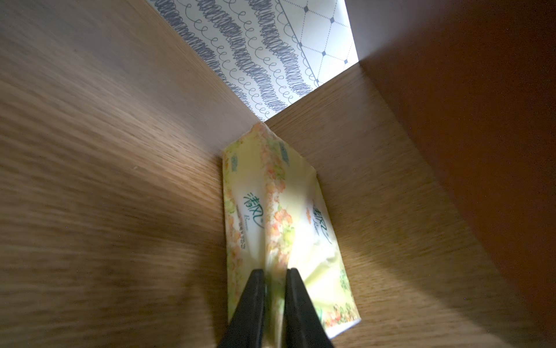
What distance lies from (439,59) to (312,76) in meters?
0.293

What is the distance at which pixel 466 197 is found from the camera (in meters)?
0.119

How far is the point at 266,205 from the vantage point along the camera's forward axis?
109 millimetres

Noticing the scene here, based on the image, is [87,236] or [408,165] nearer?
[87,236]

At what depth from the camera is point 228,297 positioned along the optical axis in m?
0.107

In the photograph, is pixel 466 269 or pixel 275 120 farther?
pixel 275 120

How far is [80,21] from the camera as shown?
4.02 inches

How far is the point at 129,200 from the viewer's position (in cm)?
8.9

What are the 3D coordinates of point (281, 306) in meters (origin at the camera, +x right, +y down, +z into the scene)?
(0.003, 0.054, 0.082)

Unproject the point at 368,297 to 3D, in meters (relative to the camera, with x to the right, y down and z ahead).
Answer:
(0.070, 0.090, 0.146)

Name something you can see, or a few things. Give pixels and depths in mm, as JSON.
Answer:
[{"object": "pale green-yellow tissue pack", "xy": [271, 195], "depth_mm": 110}]

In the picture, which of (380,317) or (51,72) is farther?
(380,317)

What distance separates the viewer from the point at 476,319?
0.378 ft

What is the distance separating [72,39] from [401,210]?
22.7cm

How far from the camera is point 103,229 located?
77mm

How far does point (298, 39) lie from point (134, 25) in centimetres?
25.1

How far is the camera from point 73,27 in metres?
0.098

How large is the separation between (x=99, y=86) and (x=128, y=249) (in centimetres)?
7.7
